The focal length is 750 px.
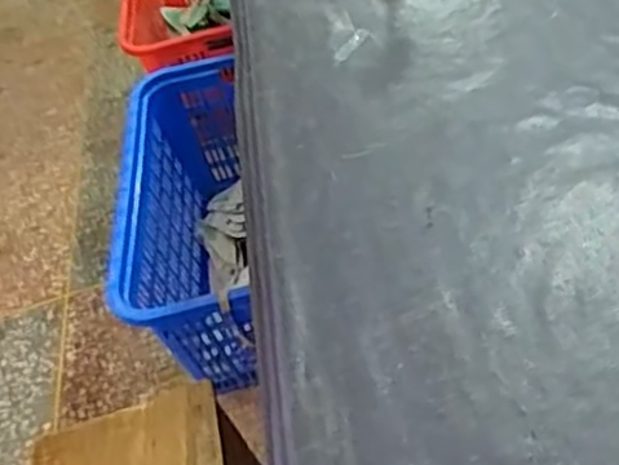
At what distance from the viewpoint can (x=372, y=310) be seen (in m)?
0.657

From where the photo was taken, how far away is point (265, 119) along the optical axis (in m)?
0.874

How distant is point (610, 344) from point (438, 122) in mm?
325

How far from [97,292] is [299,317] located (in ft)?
3.949

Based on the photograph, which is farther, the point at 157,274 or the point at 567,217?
the point at 157,274

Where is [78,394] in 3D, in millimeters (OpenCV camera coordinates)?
(-441, 311, 1629)

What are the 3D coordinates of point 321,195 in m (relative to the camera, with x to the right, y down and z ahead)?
(0.014, -0.038, 0.769)

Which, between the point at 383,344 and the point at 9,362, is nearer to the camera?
the point at 383,344

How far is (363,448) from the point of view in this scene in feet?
1.894

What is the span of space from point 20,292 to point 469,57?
132.2cm

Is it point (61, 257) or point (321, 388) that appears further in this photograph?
point (61, 257)

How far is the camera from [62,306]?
1.779 m

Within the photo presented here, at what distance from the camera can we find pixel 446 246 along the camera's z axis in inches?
27.24

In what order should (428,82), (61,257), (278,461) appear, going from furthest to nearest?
(61,257)
(428,82)
(278,461)

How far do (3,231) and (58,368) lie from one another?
1.560 ft

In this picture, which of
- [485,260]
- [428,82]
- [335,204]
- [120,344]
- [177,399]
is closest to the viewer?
[485,260]

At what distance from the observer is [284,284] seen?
71.9cm

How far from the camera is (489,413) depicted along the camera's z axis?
0.577 metres

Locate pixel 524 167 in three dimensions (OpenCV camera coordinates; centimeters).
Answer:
(21.8, -6.5, 73.5)

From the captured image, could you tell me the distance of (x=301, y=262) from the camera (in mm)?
726

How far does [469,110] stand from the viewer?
0.809 m

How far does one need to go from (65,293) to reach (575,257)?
1.415 meters

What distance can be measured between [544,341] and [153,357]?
3.795 ft
